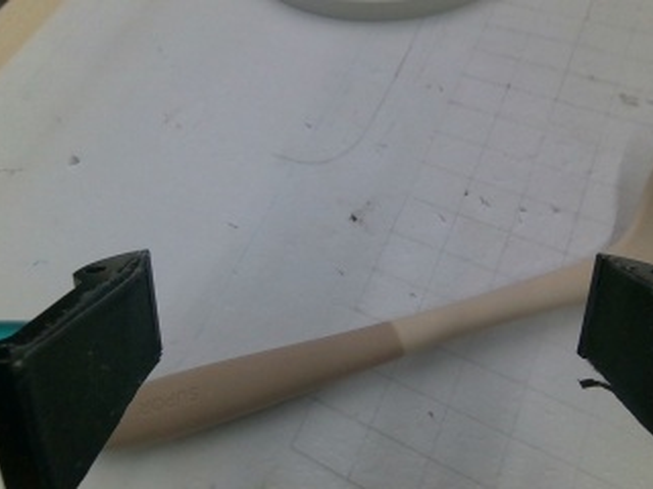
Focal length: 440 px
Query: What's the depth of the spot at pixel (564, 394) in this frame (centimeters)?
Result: Estimated at 16.4 cm.
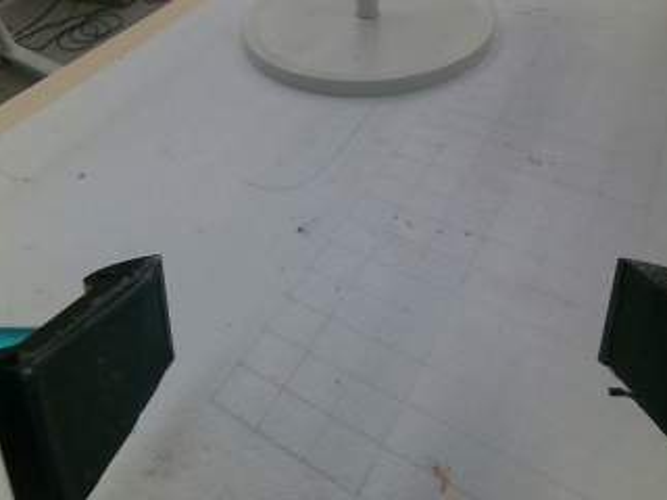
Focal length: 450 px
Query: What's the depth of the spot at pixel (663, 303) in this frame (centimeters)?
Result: Estimated at 8.2 cm.
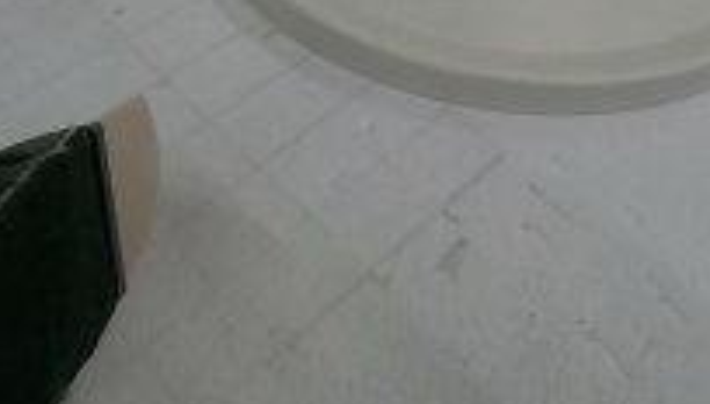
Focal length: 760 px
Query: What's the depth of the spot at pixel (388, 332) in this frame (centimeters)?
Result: Estimated at 16.1 cm.
